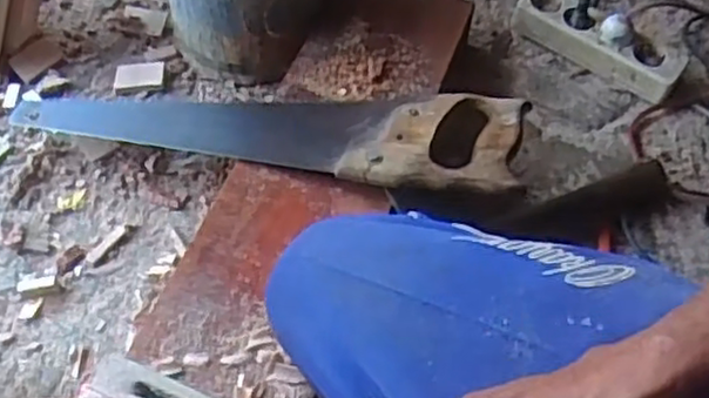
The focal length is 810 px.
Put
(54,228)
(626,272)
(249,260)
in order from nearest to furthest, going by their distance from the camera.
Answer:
(626,272)
(249,260)
(54,228)

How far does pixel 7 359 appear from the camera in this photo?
2.351ft

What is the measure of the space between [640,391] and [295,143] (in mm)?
435

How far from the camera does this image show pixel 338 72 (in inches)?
32.38

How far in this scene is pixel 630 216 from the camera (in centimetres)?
82.1

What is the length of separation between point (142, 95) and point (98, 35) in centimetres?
12.2

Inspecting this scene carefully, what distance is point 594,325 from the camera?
0.482 m

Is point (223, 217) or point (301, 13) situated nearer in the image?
point (223, 217)

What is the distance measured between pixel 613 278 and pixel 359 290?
0.161m

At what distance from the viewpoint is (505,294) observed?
20.08 inches

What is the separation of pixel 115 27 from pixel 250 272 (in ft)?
1.345

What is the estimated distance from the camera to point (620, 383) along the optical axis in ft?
1.300

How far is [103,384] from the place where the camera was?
0.562 meters

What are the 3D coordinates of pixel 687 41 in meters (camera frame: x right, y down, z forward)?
(0.404, -0.192, 0.979)

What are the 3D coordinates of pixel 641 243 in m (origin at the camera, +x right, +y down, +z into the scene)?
(0.283, 0.043, 0.808)

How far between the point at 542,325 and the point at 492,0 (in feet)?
2.012

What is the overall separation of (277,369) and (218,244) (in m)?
0.129

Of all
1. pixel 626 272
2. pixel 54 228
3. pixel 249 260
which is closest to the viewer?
pixel 626 272

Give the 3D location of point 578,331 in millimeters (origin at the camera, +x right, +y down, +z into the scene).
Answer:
(131, 77, 481)

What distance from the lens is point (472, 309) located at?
0.511 metres

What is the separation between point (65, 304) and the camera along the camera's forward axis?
74.7 centimetres

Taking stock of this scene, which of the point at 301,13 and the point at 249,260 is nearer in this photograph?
the point at 249,260

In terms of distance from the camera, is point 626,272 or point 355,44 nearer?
point 626,272
